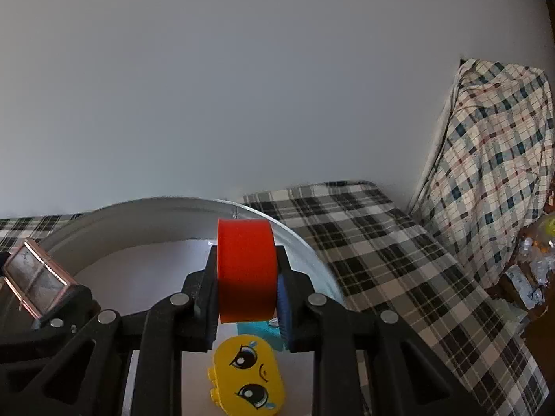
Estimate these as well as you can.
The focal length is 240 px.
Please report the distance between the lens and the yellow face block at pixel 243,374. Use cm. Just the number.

11.1

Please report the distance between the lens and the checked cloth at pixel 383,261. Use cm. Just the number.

23.9

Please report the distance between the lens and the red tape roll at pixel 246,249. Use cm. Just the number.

10.0

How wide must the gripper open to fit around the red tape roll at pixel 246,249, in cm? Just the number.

2.5

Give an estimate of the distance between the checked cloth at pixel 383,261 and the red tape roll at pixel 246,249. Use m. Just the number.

0.220

